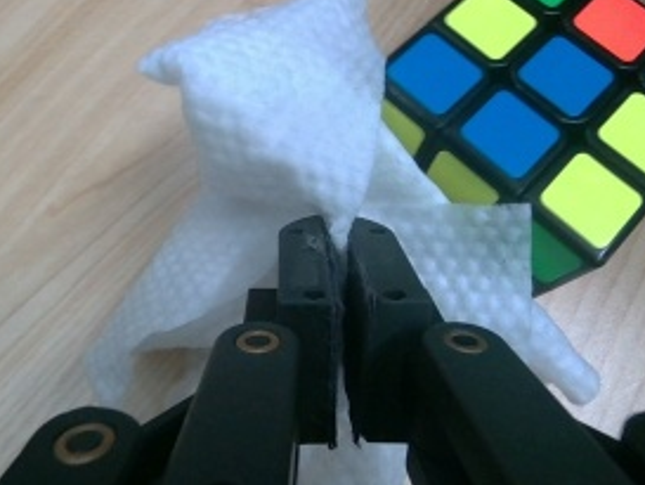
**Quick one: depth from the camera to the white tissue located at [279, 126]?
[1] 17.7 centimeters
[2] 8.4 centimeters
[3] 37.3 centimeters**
[2]

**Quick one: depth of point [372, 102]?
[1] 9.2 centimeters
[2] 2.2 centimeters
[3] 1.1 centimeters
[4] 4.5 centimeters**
[1]

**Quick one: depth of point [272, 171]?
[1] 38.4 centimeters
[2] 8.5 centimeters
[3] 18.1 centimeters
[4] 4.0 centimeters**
[2]

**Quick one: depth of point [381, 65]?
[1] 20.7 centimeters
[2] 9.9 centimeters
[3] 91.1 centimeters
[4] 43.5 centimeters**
[2]

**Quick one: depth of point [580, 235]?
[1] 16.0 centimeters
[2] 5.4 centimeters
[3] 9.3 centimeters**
[3]

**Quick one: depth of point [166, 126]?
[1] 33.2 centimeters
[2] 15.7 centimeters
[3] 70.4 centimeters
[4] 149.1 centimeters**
[2]

